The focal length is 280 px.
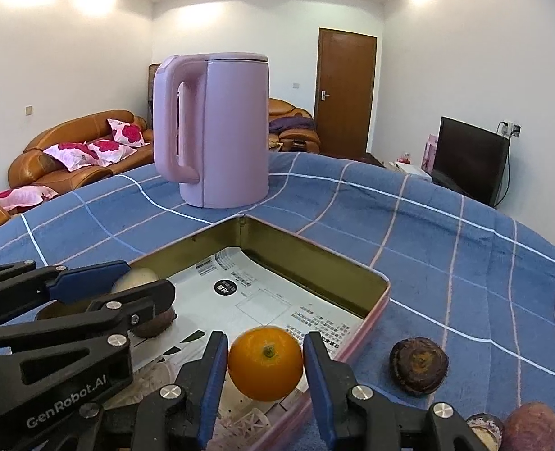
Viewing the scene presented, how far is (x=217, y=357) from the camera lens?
0.09 metres

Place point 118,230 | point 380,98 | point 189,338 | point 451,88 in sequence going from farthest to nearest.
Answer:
point 380,98 > point 451,88 > point 118,230 > point 189,338

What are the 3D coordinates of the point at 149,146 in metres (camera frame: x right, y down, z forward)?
(-1.337, -0.885, 2.662)

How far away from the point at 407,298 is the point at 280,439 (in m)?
0.18

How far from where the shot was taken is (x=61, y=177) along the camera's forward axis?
1.54m

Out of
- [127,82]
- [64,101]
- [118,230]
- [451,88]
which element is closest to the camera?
[118,230]

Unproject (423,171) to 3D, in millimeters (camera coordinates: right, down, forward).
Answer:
(1166, -465, 1979)

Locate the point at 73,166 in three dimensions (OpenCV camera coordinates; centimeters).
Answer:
(-154.5, -52.7, 168.2)

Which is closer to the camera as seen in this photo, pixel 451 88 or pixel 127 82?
pixel 451 88

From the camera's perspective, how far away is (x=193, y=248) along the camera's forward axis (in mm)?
223

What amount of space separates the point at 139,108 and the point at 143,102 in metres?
0.15

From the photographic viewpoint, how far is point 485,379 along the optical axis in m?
0.14

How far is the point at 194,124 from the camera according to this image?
1.063 ft

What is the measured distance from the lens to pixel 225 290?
0.22 meters

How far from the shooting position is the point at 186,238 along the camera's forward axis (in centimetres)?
21.1

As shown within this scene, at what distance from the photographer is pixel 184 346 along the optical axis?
0.551 feet

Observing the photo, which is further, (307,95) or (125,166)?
(307,95)

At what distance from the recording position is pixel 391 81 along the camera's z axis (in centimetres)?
317.6

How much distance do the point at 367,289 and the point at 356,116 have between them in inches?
170.58

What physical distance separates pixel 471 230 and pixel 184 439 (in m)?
0.37

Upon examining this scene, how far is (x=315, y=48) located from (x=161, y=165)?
4220 mm

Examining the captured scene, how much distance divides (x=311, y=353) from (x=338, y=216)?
28.4 centimetres

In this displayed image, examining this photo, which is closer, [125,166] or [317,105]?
[125,166]
